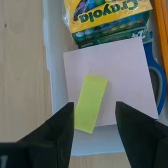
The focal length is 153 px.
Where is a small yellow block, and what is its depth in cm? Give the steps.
Location: (91, 103)
Edges: (81, 130), (97, 75)
Size in the image = sqrt((97 - 81)^2 + (130 - 75)^2) = 57 px
Actual size ≈ 4.9 cm
Distance = focal length * actual size / size in the image = 153 * 4.9 / 57 = 13.2 cm
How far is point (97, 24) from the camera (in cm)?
12.4
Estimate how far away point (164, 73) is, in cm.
14.5
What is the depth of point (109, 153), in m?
0.145
